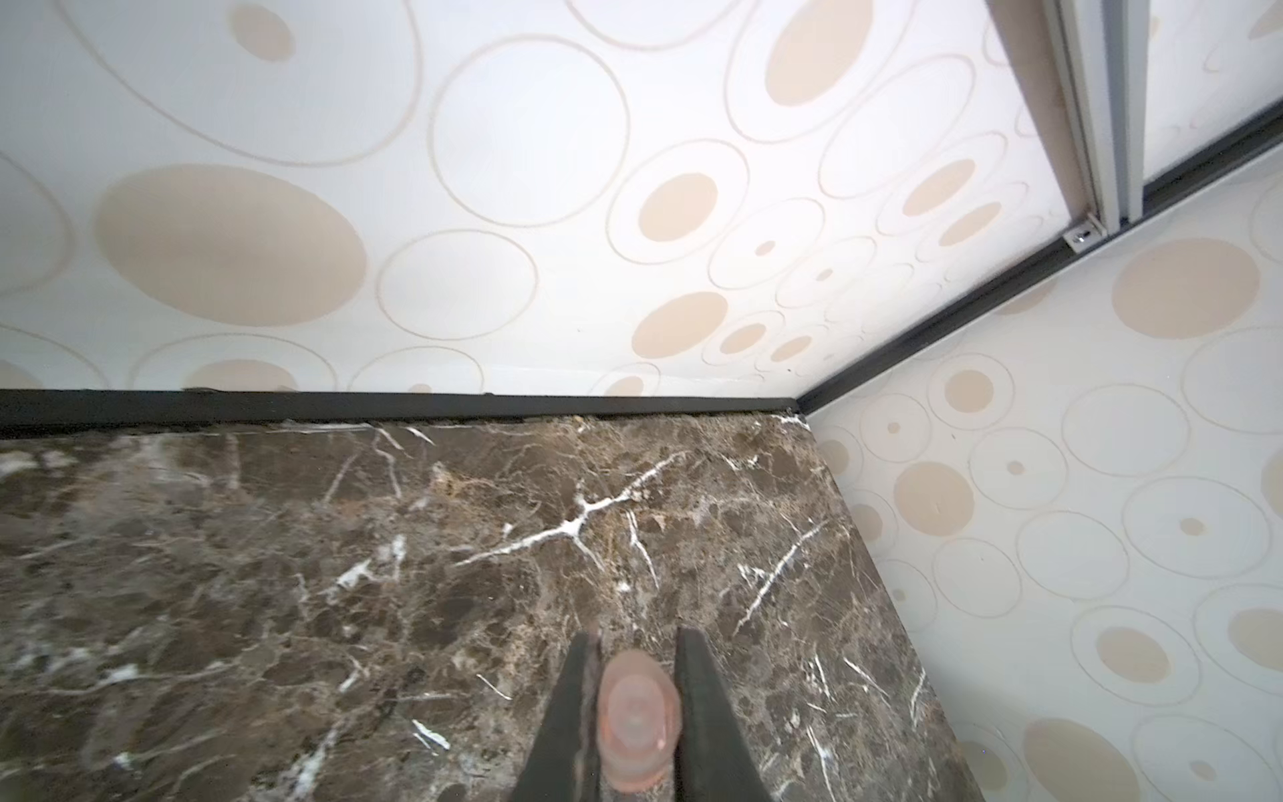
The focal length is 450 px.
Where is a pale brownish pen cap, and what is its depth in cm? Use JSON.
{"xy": [639, 706], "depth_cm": 7.2}
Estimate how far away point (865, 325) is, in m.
0.617
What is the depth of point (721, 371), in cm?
59.3
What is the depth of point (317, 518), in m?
0.279
